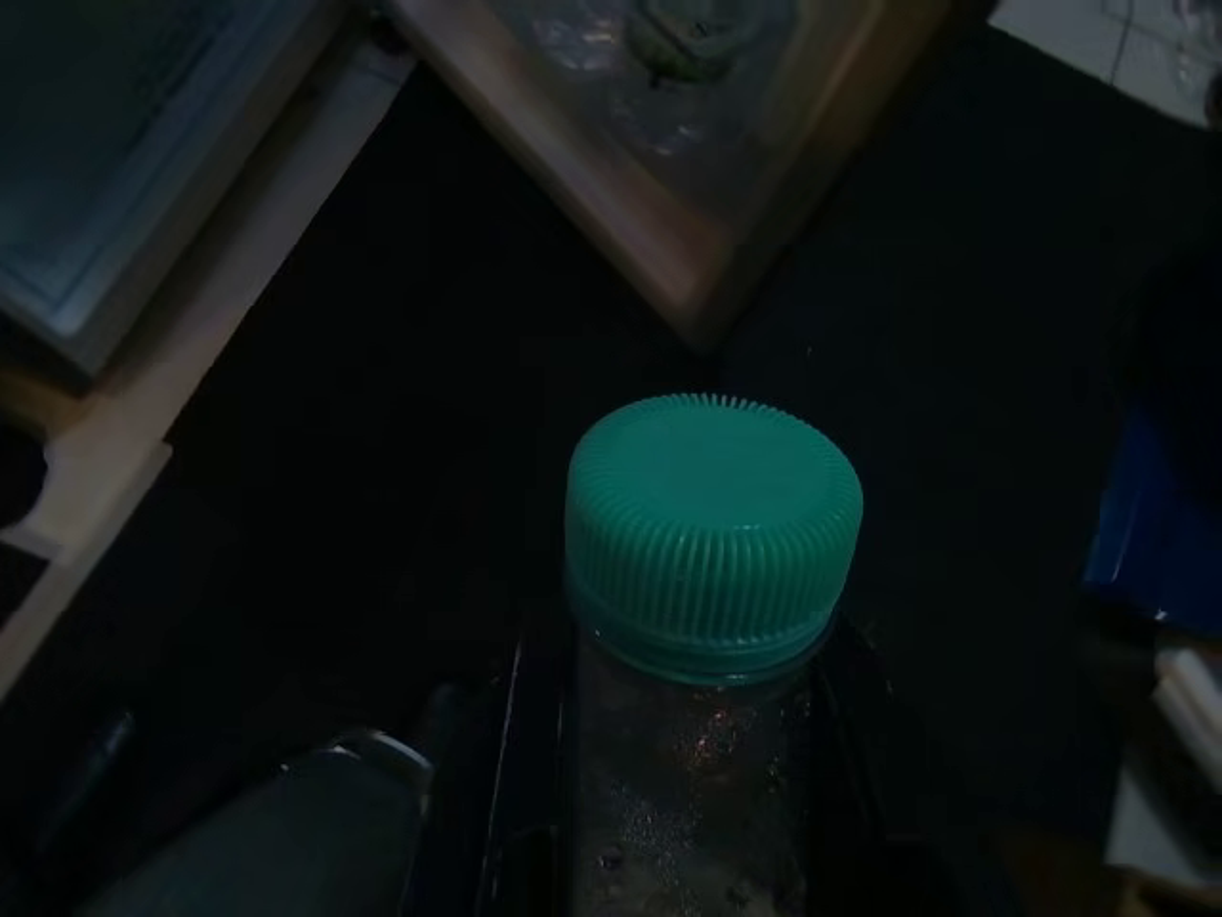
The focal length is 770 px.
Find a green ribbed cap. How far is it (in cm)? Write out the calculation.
Position in the image: (715, 507)
Edge pixels: (566, 520), (850, 560)
Span in pixels = √((850 - 566)² + (560 - 520)²) = 287 px
Real span ≈ 2.6 cm
Distance = focal length · real span / span in pixels = 770 · 2.6 / 287 = 7.0 cm
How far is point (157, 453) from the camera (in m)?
0.677
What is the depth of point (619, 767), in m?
0.076
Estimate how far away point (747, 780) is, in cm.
7.6
